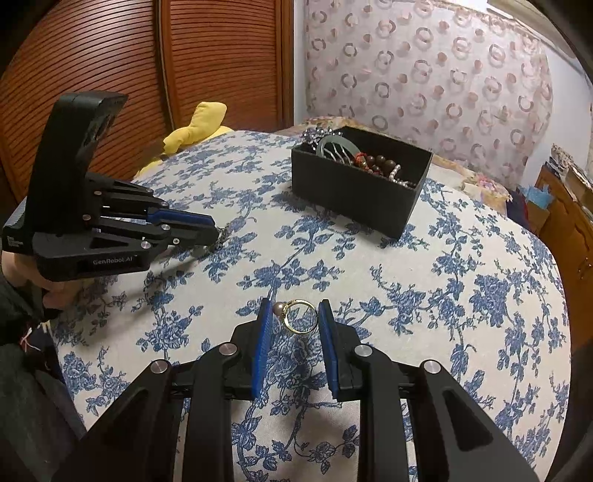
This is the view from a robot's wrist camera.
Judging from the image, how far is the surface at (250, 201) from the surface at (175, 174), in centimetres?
16.7 centimetres
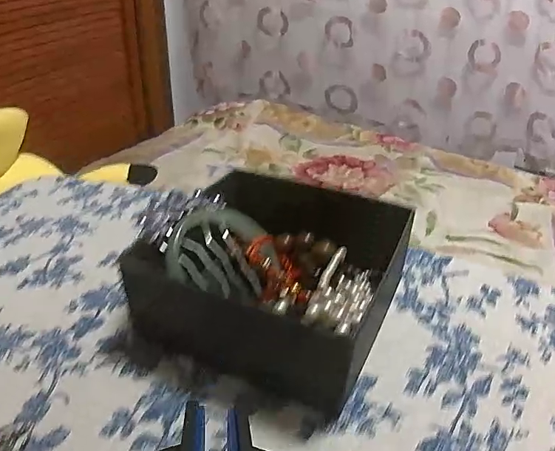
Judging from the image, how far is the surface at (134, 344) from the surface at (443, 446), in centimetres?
17.8 centimetres
